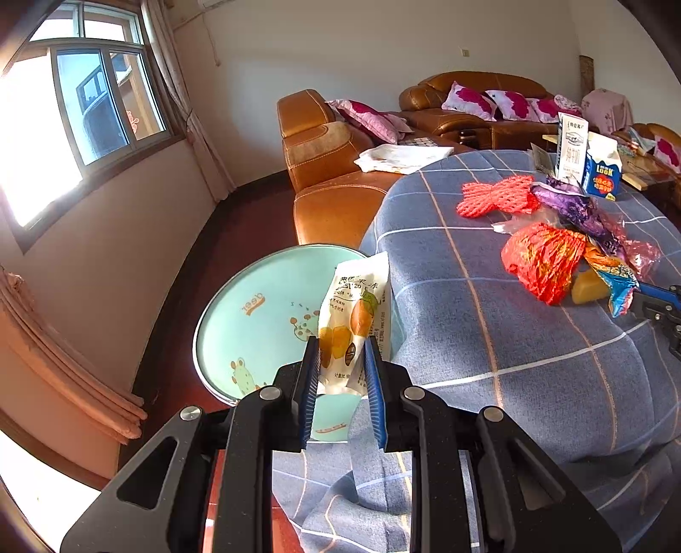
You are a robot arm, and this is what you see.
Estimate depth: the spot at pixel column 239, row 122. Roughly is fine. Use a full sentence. The z-distance from the camera to the spot at pixel column 239, row 122 is 206 cm.
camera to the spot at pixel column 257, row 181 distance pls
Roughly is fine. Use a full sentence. The spot at pixel column 257, row 181 lies at roughly 246 cm from the camera.
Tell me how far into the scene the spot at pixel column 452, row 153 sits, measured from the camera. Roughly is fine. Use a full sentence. The spot at pixel column 452, row 153 lies at roughly 107 cm from the camera.
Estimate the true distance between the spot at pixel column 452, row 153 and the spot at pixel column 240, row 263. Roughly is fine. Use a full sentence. The distance separating the spot at pixel column 452, row 153 and the spot at pixel column 240, row 263 is roughly 135 cm.
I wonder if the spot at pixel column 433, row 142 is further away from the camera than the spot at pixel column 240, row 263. no
